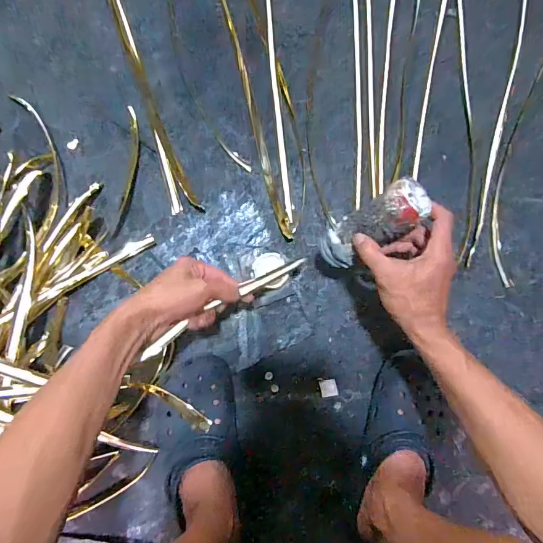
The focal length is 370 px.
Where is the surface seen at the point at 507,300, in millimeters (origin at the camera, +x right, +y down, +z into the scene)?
(354, 43, 562)

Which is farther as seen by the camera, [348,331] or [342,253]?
[348,331]

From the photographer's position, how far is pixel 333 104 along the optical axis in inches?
23.15

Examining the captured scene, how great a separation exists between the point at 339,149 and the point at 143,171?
0.299m

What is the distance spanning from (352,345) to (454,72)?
445 mm

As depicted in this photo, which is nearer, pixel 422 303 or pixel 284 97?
pixel 422 303

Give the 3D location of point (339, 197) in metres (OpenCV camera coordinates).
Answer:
(0.104, -0.114, 0.575)

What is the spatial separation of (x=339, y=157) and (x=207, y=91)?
227mm

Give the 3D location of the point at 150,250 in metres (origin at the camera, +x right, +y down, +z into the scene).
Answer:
(-0.170, -0.029, 0.525)

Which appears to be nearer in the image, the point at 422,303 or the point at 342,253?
the point at 422,303

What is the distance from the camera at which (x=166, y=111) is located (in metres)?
0.564

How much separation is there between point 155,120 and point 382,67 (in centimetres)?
35.3

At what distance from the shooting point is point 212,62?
0.575m

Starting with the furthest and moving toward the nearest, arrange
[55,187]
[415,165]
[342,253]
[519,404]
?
[415,165], [55,187], [342,253], [519,404]

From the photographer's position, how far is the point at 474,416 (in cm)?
34.5

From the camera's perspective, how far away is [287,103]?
0.563 meters

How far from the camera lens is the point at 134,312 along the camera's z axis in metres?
0.363

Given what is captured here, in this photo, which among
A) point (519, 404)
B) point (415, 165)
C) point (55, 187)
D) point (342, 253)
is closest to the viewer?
point (519, 404)

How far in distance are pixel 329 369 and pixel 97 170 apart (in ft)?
1.459

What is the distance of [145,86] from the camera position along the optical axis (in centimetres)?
56.0

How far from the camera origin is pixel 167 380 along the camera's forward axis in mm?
491

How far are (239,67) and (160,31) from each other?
0.421ft

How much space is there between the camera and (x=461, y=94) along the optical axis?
57.3 centimetres
